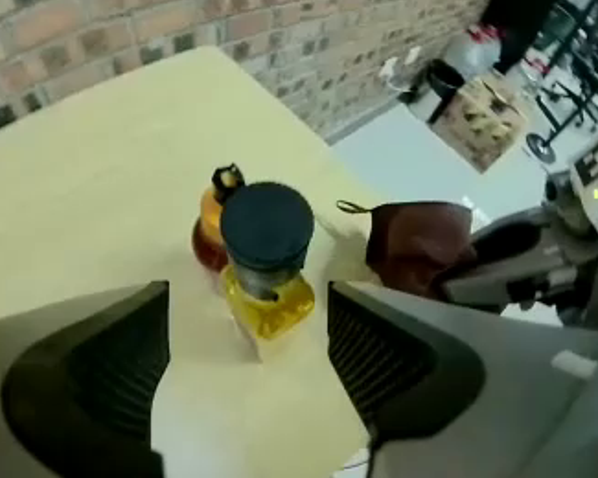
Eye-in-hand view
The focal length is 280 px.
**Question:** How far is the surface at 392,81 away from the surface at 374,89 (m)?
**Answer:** 0.160m

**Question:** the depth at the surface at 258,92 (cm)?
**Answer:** About 40.0cm from the camera.

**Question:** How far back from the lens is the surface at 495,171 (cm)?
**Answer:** Depth: 149.3cm.

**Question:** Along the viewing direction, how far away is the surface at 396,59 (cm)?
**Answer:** The depth is 106.8cm.

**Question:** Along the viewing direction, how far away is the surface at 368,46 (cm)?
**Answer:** About 84.0cm from the camera.

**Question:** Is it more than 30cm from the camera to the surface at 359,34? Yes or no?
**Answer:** Yes

